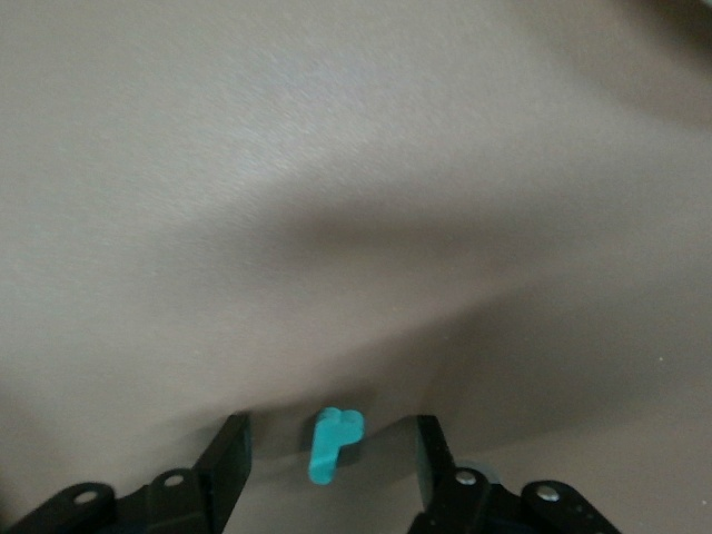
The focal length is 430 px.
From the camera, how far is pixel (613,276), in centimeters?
14.4 centimeters
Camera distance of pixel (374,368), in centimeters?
14.9 centimeters
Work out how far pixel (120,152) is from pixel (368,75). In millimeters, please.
82 millimeters
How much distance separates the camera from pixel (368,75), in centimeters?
13.3 centimeters
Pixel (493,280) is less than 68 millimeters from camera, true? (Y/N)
N
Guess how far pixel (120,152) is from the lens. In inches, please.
5.4 inches
